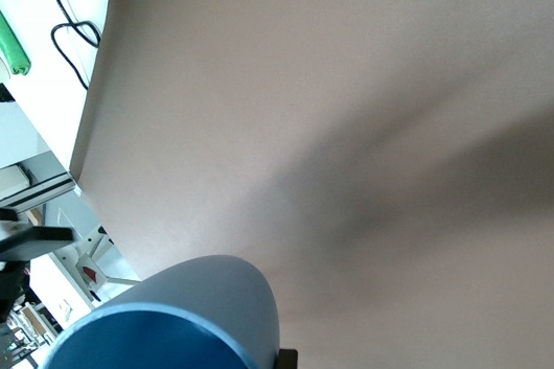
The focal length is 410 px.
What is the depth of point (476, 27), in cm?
30.5
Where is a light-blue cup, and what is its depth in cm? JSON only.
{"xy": [178, 340], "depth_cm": 19.5}
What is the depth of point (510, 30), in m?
0.292
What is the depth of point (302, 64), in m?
0.427
